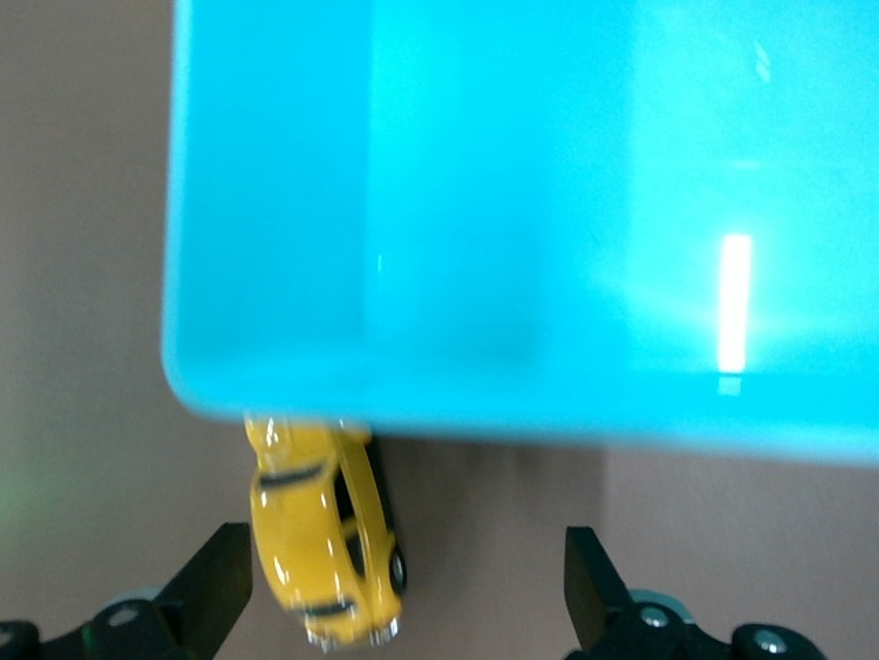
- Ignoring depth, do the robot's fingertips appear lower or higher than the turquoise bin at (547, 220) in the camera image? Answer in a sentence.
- The robot's fingertips are lower in the camera image.
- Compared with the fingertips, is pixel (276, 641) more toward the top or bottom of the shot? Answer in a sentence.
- Pixel (276, 641) is nearer the bottom of the shot than the fingertips.
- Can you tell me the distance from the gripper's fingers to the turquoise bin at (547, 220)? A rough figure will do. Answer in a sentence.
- It's 13 centimetres.
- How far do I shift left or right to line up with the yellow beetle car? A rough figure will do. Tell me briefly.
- 3 centimetres left, more or less.
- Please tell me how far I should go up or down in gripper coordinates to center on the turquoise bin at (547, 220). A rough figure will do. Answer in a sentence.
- Go 10 centimetres up.
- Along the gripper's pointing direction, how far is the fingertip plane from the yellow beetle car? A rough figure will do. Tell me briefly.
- 3 centimetres more.
